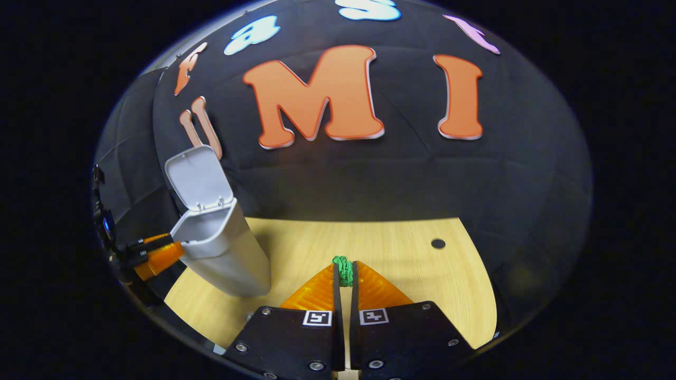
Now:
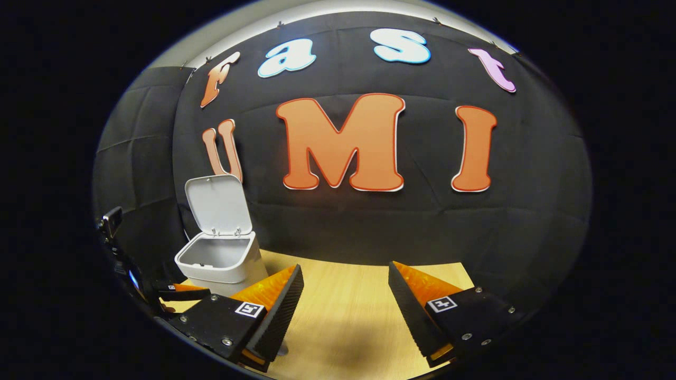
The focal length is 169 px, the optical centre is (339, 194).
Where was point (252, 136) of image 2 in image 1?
[224, 108]
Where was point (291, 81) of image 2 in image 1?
[257, 52]
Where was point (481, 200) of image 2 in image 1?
[474, 149]
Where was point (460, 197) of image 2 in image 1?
[450, 143]
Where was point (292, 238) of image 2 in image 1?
[279, 202]
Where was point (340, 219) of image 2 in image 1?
[324, 174]
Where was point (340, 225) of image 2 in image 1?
[325, 180]
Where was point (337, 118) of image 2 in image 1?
[304, 73]
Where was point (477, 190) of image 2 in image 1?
[469, 137]
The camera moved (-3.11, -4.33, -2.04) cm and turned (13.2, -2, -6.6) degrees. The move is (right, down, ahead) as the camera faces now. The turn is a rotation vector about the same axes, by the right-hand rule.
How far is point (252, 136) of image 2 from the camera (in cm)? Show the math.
Same point in image 1: (224, 108)
Lens distortion: too large to triangulate
Depth by eye ≈ 48.1 cm
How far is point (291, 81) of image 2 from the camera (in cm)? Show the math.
Same point in image 1: (257, 52)
Lens distortion: too large to triangulate
Depth by eye ≈ 38.5 cm
